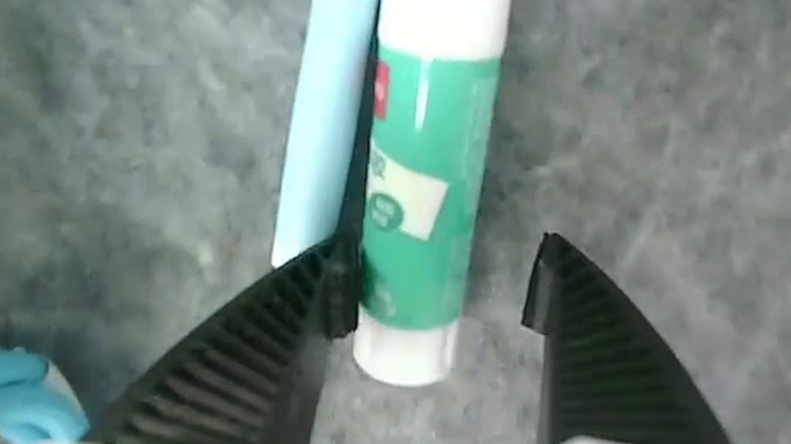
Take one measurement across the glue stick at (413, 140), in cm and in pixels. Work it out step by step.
Actual span ~ 1.9 cm
Opposite edges: (372, 136), (485, 148)
Span in the image = sqrt((485 - 372)**2 + (148 - 136)**2) = 114 px
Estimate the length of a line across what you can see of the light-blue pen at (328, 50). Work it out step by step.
Actual span ~ 1.1 cm
Opposite edges: (306, 47), (367, 57)
Span in the image = sqrt((367 - 306)**2 + (57 - 47)**2) = 62 px
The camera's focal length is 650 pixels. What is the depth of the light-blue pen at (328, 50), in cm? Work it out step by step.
Depth = focal length * actual span / span in the image = 650 * 1.1 / 62 = 11.5 cm
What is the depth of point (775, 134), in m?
0.122
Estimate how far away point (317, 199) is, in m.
0.120
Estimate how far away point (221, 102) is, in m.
0.121
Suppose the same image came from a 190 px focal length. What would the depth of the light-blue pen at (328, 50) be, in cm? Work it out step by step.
Depth = focal length * actual span / span in the image = 190 * 1.1 / 62 = 3.4 cm
